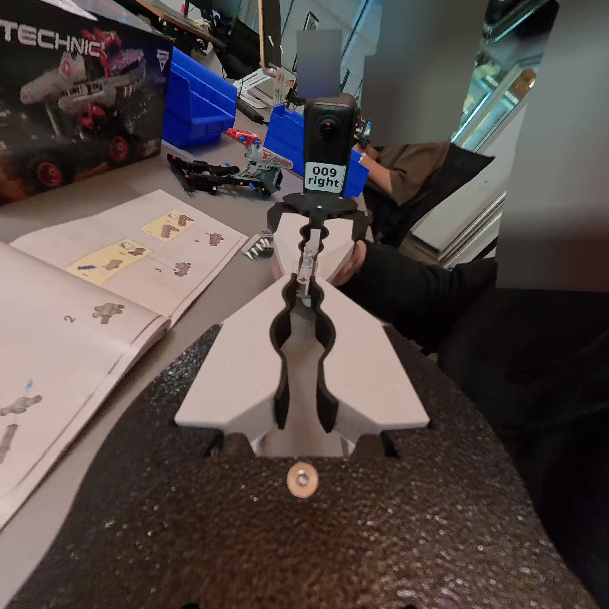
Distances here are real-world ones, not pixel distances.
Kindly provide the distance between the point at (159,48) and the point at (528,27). 566.3cm
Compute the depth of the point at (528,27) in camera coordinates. 345.3cm
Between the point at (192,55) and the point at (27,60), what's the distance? 431.2cm
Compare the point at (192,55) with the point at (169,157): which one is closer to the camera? the point at (169,157)
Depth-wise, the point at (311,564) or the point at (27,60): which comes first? the point at (311,564)
